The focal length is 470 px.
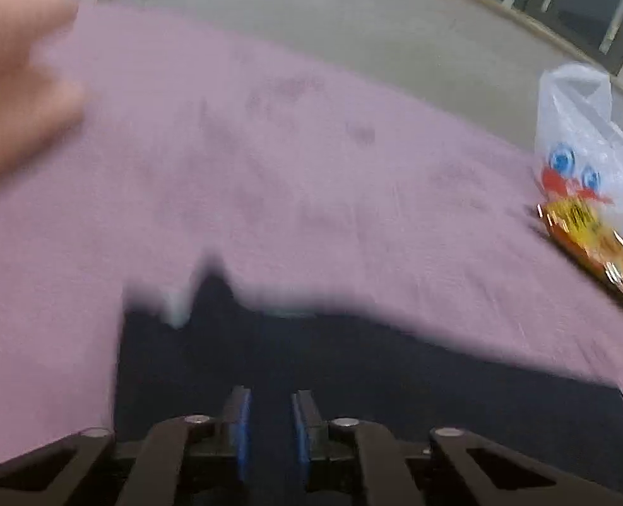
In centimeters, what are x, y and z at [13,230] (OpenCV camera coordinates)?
(-22.2, -2.1, 30.5)

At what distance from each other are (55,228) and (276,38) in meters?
1.541

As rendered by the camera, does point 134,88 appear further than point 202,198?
Yes

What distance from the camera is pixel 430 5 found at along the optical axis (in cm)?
159.3

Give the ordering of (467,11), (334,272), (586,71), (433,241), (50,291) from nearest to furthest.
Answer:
(50,291), (334,272), (433,241), (586,71), (467,11)

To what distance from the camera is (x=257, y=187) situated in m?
0.482

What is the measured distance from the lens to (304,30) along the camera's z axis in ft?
5.362

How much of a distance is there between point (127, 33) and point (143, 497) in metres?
0.952

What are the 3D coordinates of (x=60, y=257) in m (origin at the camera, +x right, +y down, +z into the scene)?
(-0.178, 0.001, 0.303)

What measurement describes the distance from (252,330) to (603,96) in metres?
1.053

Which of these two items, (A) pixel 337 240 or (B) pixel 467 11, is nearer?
(A) pixel 337 240

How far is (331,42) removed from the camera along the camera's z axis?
1658mm

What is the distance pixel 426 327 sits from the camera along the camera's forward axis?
39.4 centimetres

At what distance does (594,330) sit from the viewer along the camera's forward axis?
521 mm

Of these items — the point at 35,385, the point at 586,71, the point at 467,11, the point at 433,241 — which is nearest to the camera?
the point at 35,385

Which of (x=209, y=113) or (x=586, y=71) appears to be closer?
(x=209, y=113)

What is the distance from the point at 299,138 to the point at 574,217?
1.459 ft

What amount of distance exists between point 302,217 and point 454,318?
0.176 meters

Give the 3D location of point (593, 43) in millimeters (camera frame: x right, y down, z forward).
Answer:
(1267, -952, 1690)

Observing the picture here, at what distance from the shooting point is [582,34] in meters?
1.676

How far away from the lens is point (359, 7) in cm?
159.8

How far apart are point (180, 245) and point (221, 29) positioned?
906mm

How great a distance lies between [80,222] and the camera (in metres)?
0.340
